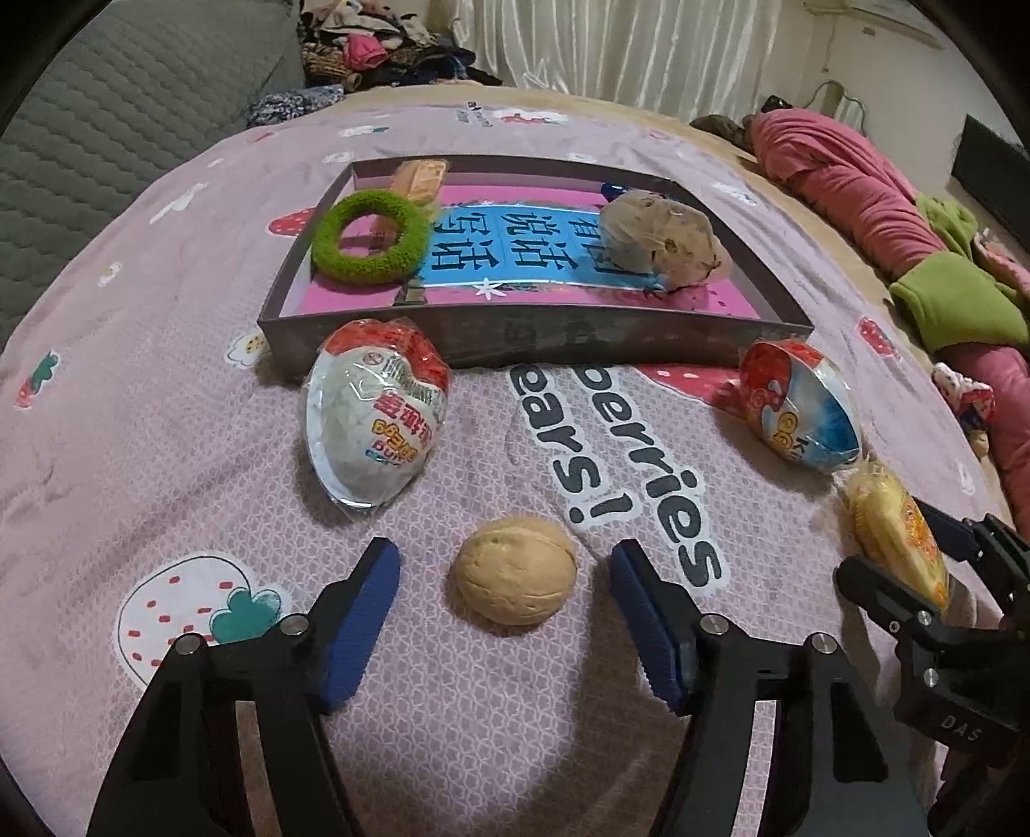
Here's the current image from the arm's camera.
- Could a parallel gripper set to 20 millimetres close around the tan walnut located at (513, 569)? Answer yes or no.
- No
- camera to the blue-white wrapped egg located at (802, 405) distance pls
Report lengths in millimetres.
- 129 millimetres
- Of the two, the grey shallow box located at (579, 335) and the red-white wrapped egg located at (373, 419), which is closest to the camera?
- The red-white wrapped egg
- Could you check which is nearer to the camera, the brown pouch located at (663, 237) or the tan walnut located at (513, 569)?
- The tan walnut
